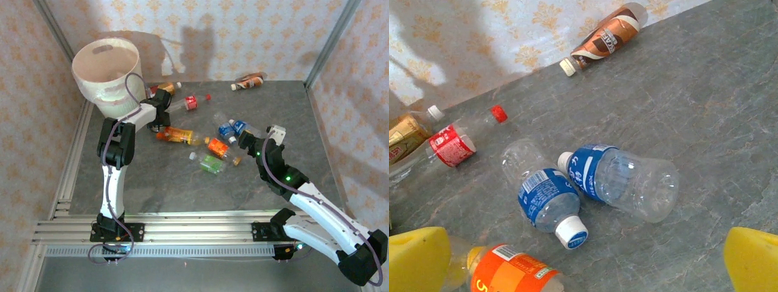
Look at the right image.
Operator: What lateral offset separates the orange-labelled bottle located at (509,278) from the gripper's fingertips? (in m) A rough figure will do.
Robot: left by 0.07m
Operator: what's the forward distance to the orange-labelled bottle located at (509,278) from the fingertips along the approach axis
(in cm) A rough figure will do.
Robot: 11cm
